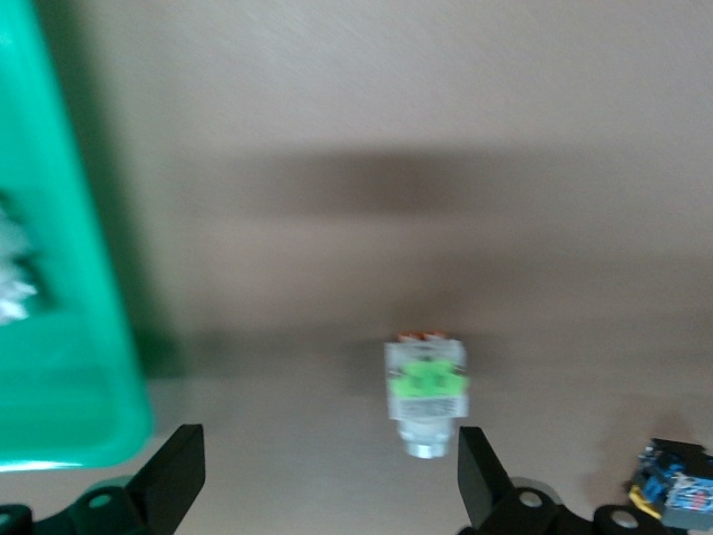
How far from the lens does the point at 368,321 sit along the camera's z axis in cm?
23.9

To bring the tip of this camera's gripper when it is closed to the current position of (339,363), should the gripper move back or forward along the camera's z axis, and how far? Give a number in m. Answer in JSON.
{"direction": "forward", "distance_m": 0.086}

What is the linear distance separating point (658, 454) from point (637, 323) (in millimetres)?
93

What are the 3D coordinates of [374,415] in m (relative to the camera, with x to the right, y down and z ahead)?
(0.009, 0.088, 0.265)

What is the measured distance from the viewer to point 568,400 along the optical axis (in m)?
0.260

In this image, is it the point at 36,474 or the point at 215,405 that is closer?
the point at 215,405

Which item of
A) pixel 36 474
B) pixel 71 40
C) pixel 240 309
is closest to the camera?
pixel 71 40

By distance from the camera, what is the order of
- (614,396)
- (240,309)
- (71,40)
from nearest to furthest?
(71,40), (240,309), (614,396)

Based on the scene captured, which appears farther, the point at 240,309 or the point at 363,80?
the point at 240,309

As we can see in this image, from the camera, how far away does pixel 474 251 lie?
222mm

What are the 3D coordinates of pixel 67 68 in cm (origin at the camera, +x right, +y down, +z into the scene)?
(-12.7, -8.9, 18.6)

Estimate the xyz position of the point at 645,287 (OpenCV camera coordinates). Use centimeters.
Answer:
(15.4, 0.8, 23.0)

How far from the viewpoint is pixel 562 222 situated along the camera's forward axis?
8.51 inches

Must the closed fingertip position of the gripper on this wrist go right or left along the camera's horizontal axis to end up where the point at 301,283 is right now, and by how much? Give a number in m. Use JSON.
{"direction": "left", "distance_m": 0.021}

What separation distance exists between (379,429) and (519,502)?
0.174m

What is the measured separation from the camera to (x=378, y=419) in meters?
0.266

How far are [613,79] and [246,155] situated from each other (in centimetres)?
16.9

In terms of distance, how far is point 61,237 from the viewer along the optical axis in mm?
216

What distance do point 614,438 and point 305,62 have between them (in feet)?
0.931

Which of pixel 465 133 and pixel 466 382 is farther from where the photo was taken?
pixel 466 382

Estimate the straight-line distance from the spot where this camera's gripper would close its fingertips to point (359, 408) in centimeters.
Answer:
10.2

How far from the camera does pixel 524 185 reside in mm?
209

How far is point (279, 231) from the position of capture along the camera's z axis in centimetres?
21.8

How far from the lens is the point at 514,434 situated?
0.271 metres

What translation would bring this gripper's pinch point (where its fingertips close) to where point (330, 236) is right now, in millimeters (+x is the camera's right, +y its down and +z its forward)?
(-5, -80, 55)

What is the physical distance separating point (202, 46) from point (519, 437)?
278 millimetres

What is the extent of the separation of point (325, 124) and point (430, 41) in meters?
0.057
